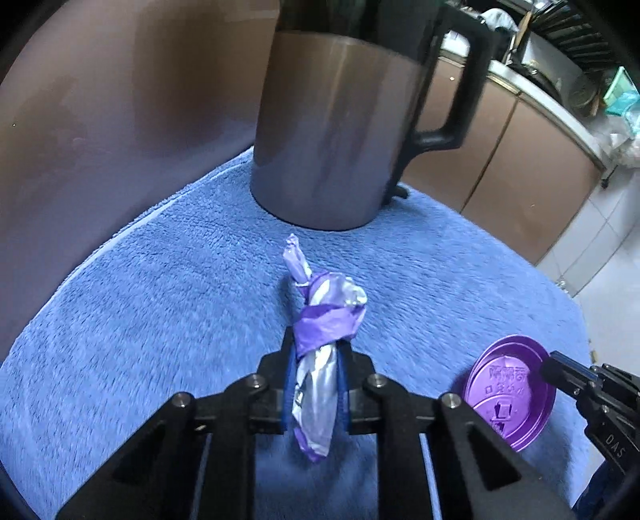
### nearer the camera? pixel (425, 302) or the lid at (508, 396)
The lid at (508, 396).

### What's the depth to the blue towel at (140, 320)?
0.136 m.

### what is distance between the blue towel at (140, 320) and pixel (450, 276)
0.266 m.

### Is it pixel (140, 288) or pixel (421, 210) that's farther from the camera?
Pixel (421, 210).

